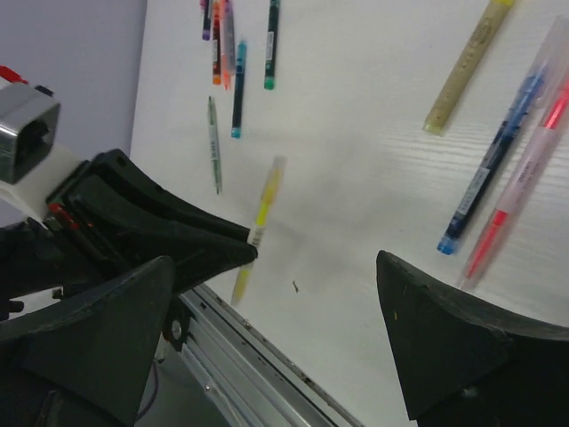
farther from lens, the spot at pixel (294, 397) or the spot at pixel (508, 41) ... The spot at pixel (294, 397)
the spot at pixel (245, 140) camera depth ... 40.9 cm
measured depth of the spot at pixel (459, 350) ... 7.9 cm
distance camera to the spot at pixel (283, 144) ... 35.6 cm
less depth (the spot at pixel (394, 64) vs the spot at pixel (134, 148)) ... The spot at pixel (394, 64)
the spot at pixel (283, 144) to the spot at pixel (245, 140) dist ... 7.0 cm
